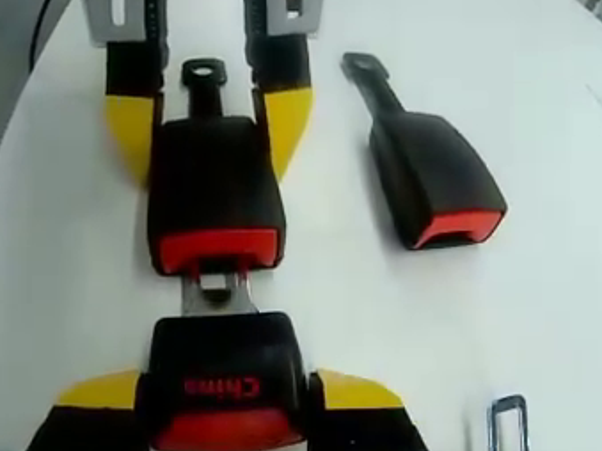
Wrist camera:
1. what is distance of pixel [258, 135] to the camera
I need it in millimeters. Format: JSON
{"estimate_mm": 160}
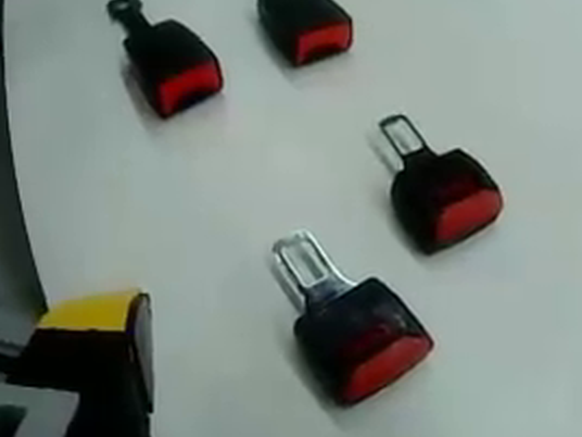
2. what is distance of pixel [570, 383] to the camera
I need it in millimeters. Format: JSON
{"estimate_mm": 200}
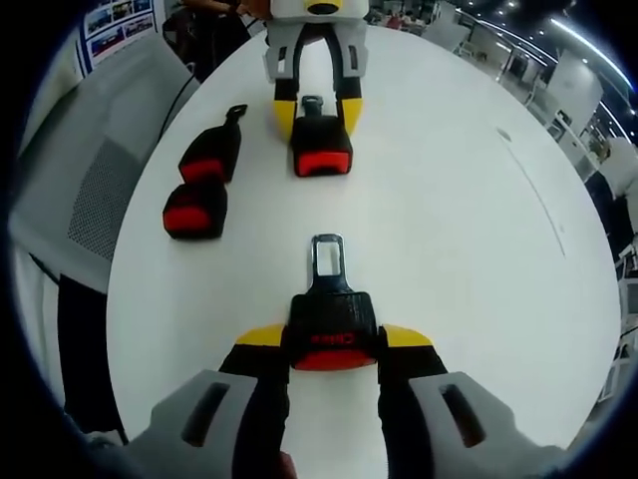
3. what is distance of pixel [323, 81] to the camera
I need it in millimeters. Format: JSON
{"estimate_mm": 295}
